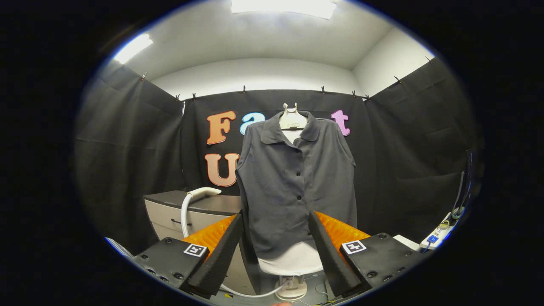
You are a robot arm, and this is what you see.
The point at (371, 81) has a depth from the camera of 1.59 m.
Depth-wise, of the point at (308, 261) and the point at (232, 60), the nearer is the point at (308, 261).
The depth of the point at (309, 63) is 1.94 m.
